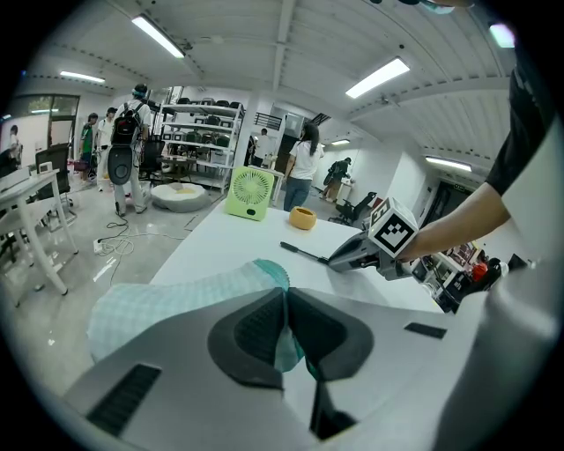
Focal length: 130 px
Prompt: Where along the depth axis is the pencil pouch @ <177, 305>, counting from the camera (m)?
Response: About 0.136 m.

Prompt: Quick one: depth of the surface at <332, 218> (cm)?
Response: About 330.2 cm.

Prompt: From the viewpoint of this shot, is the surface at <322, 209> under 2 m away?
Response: No.

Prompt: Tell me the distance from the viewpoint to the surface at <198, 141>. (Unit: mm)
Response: About 2375 mm.

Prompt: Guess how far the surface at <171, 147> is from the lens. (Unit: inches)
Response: About 98.5 in.

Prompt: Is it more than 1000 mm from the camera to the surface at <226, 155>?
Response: Yes.

